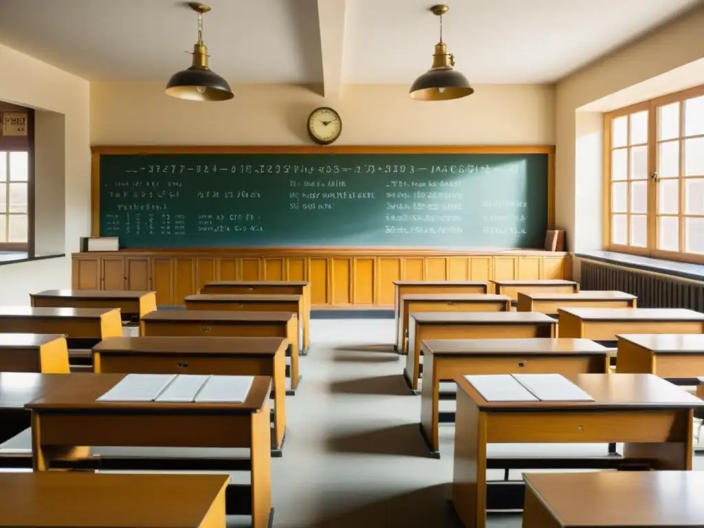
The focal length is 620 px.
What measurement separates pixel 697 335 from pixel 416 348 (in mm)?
1451

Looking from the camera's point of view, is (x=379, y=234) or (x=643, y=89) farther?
(x=379, y=234)

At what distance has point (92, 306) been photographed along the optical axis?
423 cm

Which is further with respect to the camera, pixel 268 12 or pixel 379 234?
pixel 379 234

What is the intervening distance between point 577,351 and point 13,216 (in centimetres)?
635

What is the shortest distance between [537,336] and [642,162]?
3300 millimetres

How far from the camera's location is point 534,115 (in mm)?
7090

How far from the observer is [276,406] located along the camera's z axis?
9.36ft

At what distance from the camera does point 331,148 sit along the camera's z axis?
23.2ft

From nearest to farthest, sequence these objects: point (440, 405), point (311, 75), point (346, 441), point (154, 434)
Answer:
point (154, 434) → point (346, 441) → point (440, 405) → point (311, 75)

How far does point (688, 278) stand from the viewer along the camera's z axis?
4.48 metres

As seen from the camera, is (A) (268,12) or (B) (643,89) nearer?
(A) (268,12)

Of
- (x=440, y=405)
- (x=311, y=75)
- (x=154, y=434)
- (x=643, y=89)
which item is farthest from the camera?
(x=311, y=75)

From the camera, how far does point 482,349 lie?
2.75 meters

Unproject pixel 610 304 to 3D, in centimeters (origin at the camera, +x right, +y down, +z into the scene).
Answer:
(171, 27, 412)

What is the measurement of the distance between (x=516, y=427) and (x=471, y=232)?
17.7 ft

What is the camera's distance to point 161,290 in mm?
6906

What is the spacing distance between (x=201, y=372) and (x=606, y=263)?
4.50m

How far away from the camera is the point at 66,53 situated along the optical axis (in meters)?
5.79

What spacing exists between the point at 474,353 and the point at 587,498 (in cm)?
145

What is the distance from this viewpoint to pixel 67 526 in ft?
3.71

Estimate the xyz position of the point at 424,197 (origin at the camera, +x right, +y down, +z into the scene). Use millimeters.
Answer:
(833, -762, 7160)

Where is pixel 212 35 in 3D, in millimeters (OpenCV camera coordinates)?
(-1170, -1912, 5215)
